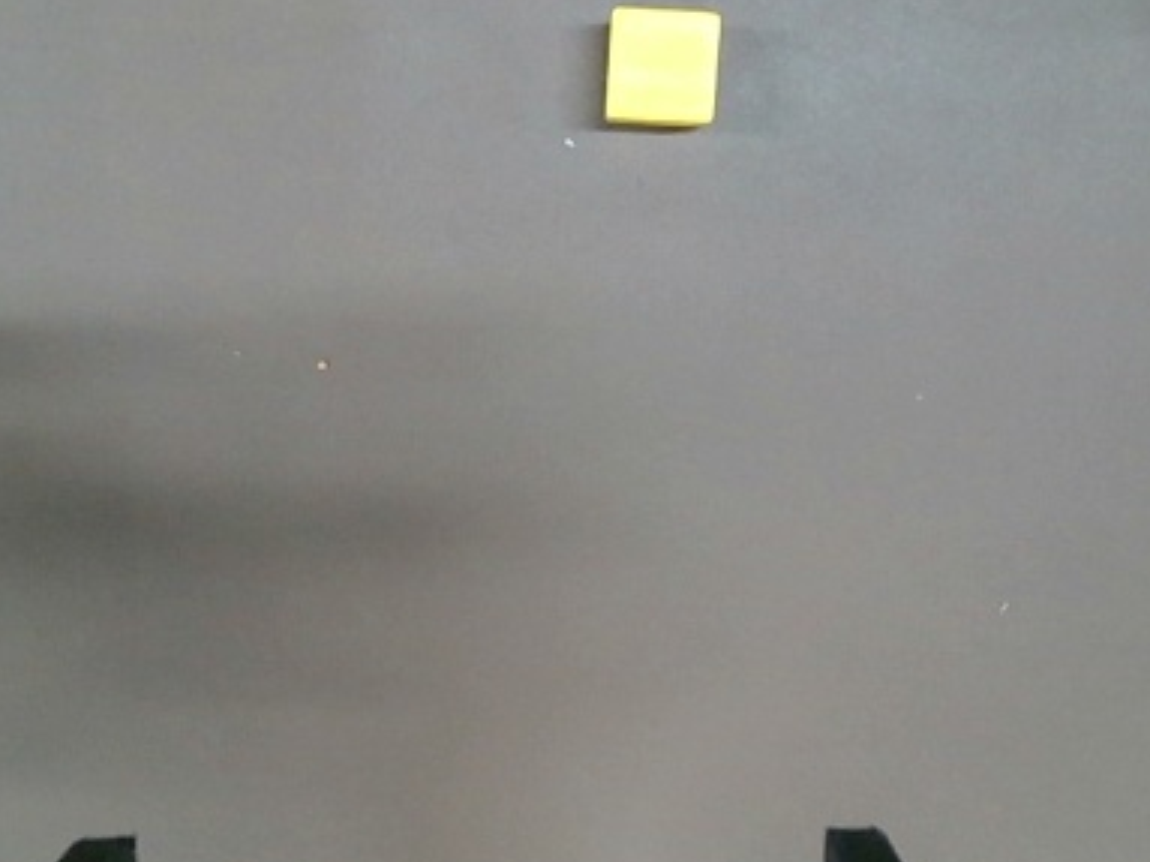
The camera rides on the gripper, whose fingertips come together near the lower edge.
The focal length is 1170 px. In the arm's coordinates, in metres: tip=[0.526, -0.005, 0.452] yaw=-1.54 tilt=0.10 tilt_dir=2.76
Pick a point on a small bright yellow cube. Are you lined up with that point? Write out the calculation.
Small bright yellow cube: pixel (662, 52)
Spot straight below the gripper: (567, 363)
Error right in the image ≈ 0.046 m
Error up in the image ≈ 0.150 m
Image right, in the arm's axes = (cos(yaw), sin(yaw)) = (cos(-1.54), sin(-1.54)) = (0.031, -1.000)
Image up, in the arm's axes = (-sin(yaw), cos(yaw)) = (1.000, 0.031)
Move = error right × image right + error up × image up = 0.046 × (0.031, -1.000) + 0.150 × (1.000, 0.031) = (0.151, -0.041) m
New position = tip + move = (0.526, -0.005) + (0.151, -0.041) = (0.677, -0.046) m
Length of the move = √(0.151² + (-0.041)²) = 0.156 m
Lined up (within 0.02 m)? 0.156 ≥ 0.02, so no
